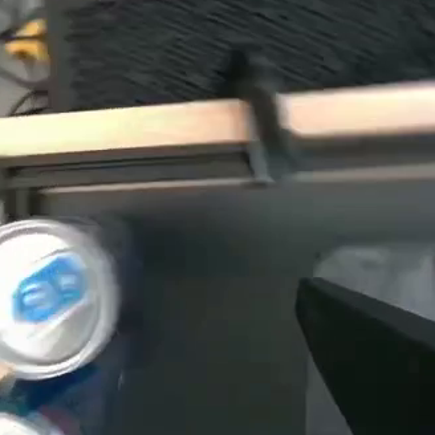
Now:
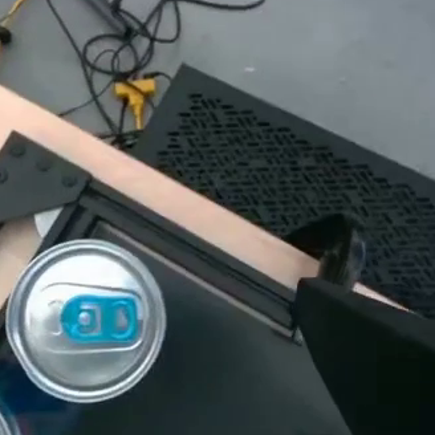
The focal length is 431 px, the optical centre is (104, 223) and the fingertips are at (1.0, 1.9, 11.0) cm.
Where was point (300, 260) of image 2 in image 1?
[229, 109]
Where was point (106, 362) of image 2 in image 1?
[79, 321]
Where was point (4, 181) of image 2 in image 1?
out of view
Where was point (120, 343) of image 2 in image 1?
[76, 298]
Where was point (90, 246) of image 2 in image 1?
out of view
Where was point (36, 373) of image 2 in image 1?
[28, 368]
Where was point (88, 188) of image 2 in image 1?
[7, 170]
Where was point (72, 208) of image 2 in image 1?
[3, 197]
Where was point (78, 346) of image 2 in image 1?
[46, 323]
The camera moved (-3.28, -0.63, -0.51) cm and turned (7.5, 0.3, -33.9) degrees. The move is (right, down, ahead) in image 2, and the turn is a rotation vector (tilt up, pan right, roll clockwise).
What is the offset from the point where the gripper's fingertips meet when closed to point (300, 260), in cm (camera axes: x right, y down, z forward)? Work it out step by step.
Match in image 1: (229, 109)
Lens distortion: small
With the camera's turn undone = (229, 109) rotated by (-7.5, -0.3, 33.9) degrees = (251, 251)
Parallax in x = 251 - 300 = -49 px
Pixels from centre = 251 - 104 = 147 px
Depth = (focal length · move right - pixels from centre · move ahead) / parallax = (431 · (-3.28) - 147 · (-0.51)) / (-49) = (-1413.68 - (-74.97)) / (-49) = -1338.71 / (-49) = 27.3 cm
Right of the camera = (x - centre x) · depth / focal length = (300 - 104) · 27.3 / 431 = 12.4 cm
Down from the camera = (y - centre y) · depth / focal length = (260 - 223) · 27.3 / 431 = 2.3 cm
From the fingertips = (right, down, depth) - fingertips = (12.4, 2.3, 27.3) - (1.0, 1.9, 11.0) = (11.4, 0.4, 16.3) cm
Would the fingertips close on that exact spot? no
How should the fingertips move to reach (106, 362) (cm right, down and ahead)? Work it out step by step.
Match in image 1: (79, 321)
Lens distortion: small
With the camera's turn undone = (79, 321) rotated by (-7.5, -0.3, 33.9) degrees = (7, 346)
Parallax in x = 7 - 106 = -99 px
Pixels from centre = 7 - 104 = -97 px
Depth = (focal length · move right - pixels from centre · move ahead) / parallax = (431 · (-3.28) - (-97) · (-0.51)) / (-99) = (-1413.68 - 49.47) / (-99) = -1463.15 / (-99) = 14.8 cm
Right of the camera = (x - centre x) · depth / focal length = (106 - 104) · 14.8 / 431 = 0.1 cm
Down from the camera = (y - centre y) · depth / focal length = (362 - 223) · 14.8 / 431 = 4.8 cm
From the fingertips = (right, down, depth) - fingertips = (0.1, 4.8, 14.8) - (1.0, 1.9, 11.0) = (-0.9, 2.9, 3.8) cm
Would the fingertips close on that exact spot? no
